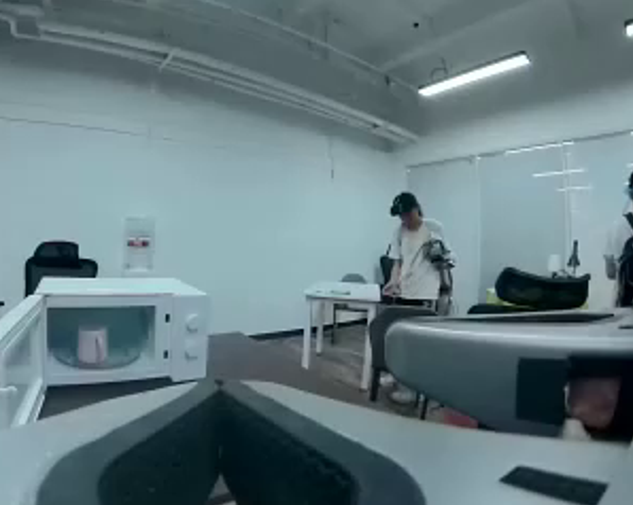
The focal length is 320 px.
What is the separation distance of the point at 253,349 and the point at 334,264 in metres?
3.152

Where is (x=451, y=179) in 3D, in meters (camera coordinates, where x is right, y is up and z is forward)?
(1.925, 0.990, 4.553)

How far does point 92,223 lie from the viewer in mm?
2317

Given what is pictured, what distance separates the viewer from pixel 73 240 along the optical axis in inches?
87.05

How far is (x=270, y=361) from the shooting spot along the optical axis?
1.083m

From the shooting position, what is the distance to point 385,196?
5034 millimetres

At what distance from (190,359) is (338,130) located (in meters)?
4.119

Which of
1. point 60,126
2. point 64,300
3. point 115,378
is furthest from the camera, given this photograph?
point 60,126

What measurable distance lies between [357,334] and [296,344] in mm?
925

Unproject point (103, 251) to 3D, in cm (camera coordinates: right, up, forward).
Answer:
(-184.9, -1.7, 239.3)

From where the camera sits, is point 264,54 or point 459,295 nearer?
point 264,54

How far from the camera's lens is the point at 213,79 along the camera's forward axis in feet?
8.943

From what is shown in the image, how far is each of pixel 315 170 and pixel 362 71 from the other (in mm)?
1398

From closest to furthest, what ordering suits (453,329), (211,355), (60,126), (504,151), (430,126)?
(453,329), (211,355), (60,126), (504,151), (430,126)

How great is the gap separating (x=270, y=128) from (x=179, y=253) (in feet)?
6.000

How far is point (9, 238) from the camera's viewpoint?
72.30 inches

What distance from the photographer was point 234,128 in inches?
128.47

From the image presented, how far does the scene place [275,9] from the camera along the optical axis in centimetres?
300.4

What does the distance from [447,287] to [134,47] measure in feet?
11.114

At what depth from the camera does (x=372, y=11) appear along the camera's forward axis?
10.608 feet

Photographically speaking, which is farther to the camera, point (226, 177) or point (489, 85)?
point (489, 85)

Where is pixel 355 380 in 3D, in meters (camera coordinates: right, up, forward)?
(0.366, -1.098, 2.776)

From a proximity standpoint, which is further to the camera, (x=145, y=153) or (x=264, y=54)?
(x=264, y=54)
